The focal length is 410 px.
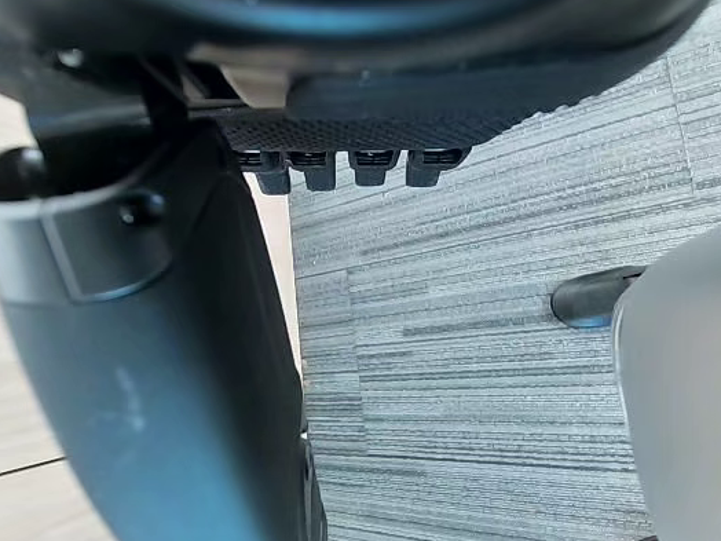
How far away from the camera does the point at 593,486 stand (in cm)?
53.1

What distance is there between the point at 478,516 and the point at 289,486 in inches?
25.08

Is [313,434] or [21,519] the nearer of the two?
[21,519]

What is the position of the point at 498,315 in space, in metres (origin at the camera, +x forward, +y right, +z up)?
(0.606, 0.199, -0.065)

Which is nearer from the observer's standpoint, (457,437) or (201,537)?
(201,537)

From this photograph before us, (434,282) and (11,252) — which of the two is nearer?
(11,252)

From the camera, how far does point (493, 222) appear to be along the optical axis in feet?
2.029

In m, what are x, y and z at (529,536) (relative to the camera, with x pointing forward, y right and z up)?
(0.564, 0.226, -0.357)

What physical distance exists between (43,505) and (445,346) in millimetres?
512

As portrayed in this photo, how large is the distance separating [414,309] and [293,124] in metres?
0.618

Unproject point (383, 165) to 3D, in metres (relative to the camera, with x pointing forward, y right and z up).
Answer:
(0.114, 0.006, 0.029)

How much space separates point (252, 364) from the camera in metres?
0.063

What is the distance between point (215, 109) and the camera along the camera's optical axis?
2.45 inches

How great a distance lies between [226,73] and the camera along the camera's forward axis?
5.3cm

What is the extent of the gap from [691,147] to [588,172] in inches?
4.32

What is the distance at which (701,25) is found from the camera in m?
0.509

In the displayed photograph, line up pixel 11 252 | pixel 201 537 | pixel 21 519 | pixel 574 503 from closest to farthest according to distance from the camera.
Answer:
1. pixel 11 252
2. pixel 201 537
3. pixel 21 519
4. pixel 574 503

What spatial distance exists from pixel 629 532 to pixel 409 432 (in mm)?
300

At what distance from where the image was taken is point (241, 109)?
63mm

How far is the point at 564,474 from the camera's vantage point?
1.801 feet

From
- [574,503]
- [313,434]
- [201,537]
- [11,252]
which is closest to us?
[11,252]

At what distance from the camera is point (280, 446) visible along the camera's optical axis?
71 mm

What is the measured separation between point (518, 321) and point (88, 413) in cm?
59.6
